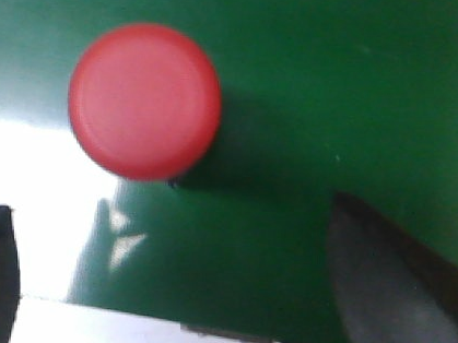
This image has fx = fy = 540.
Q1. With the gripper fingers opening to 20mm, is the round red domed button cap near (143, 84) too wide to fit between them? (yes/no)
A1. Yes

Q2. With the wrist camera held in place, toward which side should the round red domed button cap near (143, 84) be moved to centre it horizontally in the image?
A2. right

